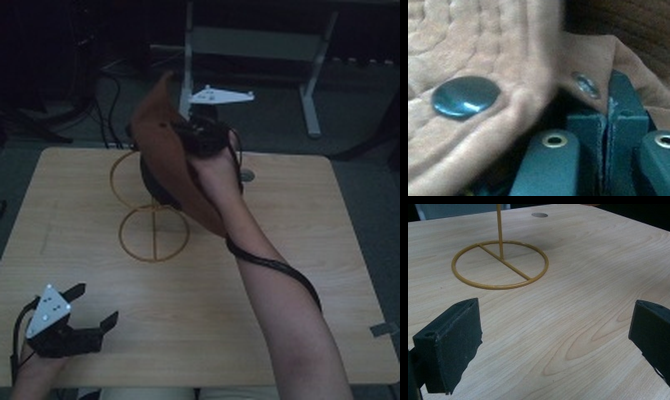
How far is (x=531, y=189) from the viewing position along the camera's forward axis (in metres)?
0.060

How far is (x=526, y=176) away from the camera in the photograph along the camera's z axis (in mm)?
64

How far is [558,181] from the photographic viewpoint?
0.062m

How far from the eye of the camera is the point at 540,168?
6.6cm

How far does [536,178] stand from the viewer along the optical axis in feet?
0.206
